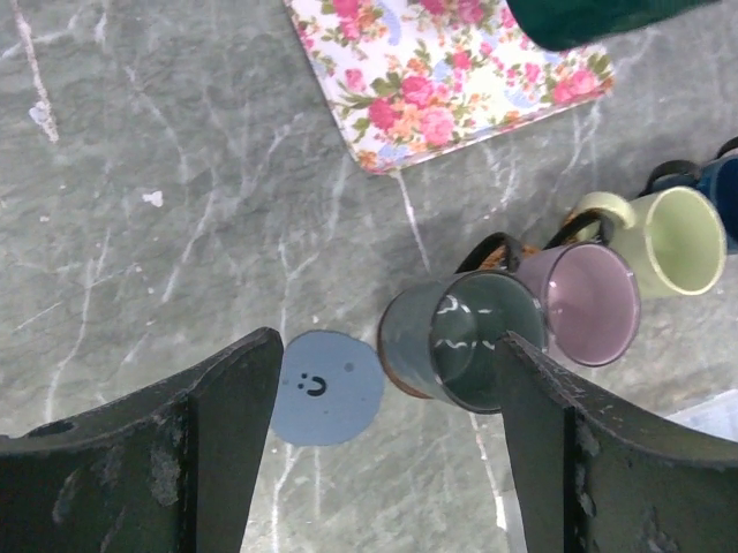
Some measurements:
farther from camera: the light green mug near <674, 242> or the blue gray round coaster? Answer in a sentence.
The light green mug is more distant.

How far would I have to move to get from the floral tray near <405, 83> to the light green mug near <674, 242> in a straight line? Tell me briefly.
About 276 millimeters.

